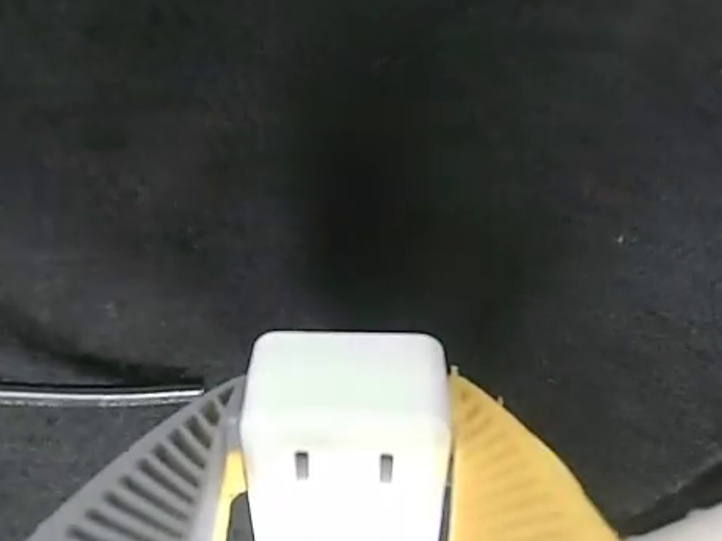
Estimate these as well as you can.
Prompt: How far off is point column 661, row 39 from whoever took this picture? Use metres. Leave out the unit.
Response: 0.123

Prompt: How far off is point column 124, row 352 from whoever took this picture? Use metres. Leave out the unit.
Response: 0.143

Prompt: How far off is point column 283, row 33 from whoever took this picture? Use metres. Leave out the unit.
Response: 0.119

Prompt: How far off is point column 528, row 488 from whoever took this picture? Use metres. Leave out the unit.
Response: 0.099

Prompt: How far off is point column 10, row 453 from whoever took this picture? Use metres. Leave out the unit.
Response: 0.152

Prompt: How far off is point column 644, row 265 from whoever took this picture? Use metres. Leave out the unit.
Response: 0.141

